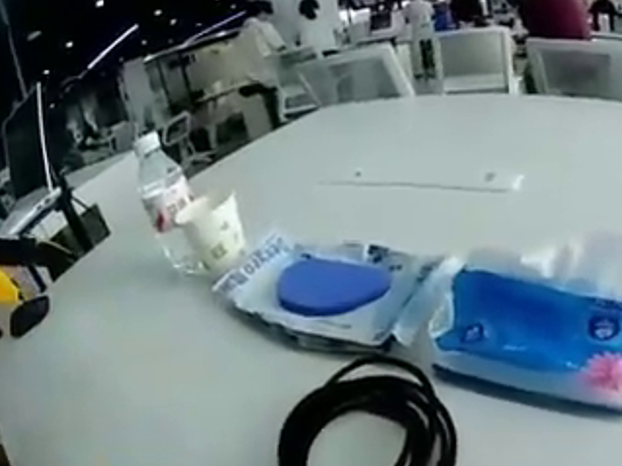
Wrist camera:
pixel (77, 240) camera range - 107.7 cm
camera-to-pixel (535, 112) distance - 79.8 cm
real distance pixel (172, 188) to pixel (535, 112) - 75.6 cm
pixel (455, 344) / pixel (242, 379) distance - 18.0 cm
